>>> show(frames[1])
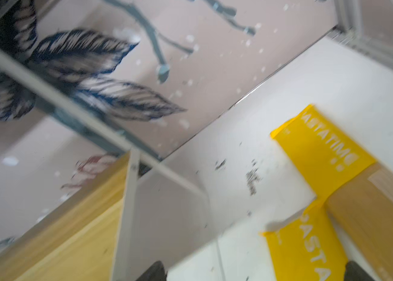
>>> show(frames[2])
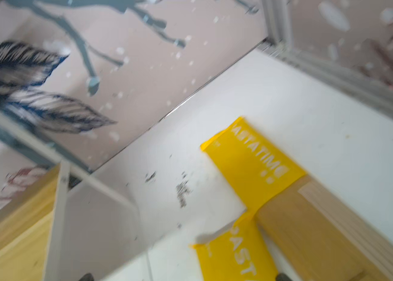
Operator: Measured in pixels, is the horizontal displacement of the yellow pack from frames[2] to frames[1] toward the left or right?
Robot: right
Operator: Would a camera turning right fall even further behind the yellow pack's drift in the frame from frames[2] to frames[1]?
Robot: no
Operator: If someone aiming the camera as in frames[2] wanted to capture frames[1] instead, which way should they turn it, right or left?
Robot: left
